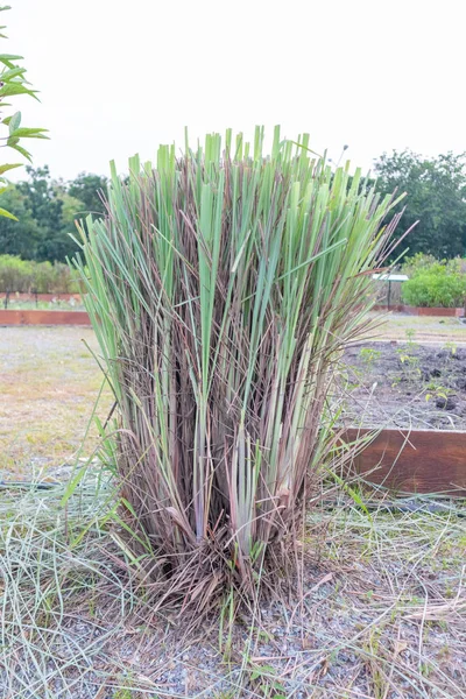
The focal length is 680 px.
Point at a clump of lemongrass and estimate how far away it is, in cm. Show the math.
Pixel: (226, 345)
Opposite edges: (198, 604), (258, 128)
Span in pixels = √((258 - 198)² + (604 - 128)²) = 480 px
Physical span ≈ 90.0 cm
Distance = focal length × physical span / span in pixels = 680 × 90.0 / 480 = 127.5 cm
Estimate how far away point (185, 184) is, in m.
1.283
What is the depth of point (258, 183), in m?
1.276
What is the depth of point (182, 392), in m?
1.286
